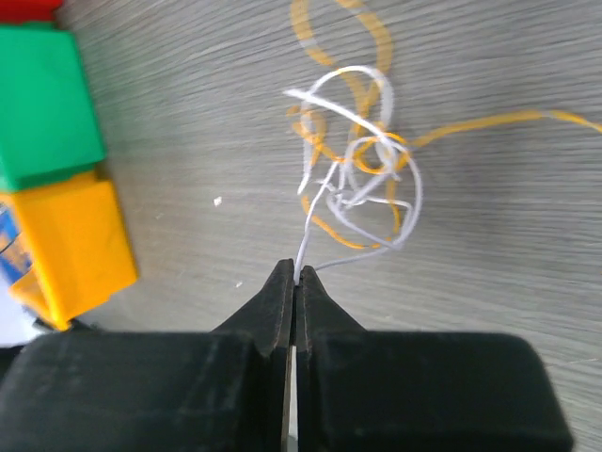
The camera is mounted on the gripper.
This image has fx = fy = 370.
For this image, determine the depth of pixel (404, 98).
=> Estimated at 0.153m.
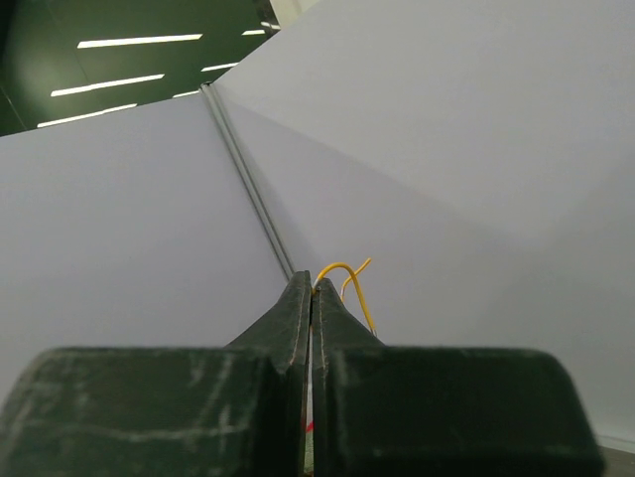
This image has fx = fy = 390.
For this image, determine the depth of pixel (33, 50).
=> Estimated at 2.016m.
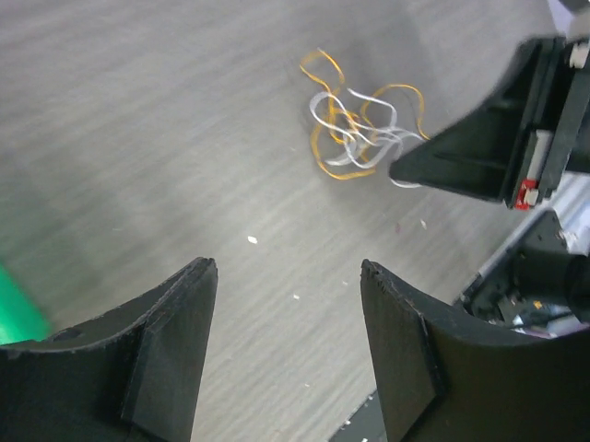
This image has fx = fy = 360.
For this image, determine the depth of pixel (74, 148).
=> Estimated at 0.227m.
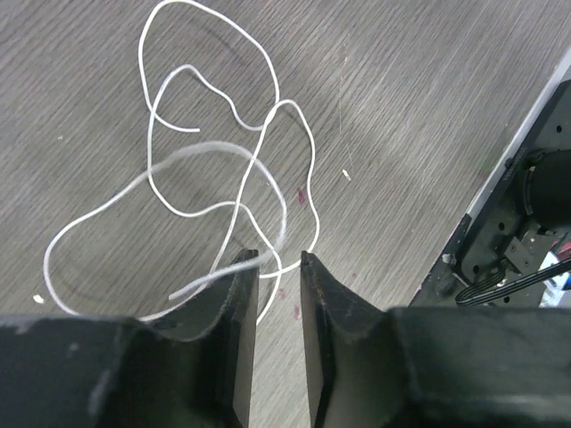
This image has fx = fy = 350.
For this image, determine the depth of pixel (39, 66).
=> Estimated at 0.172m.
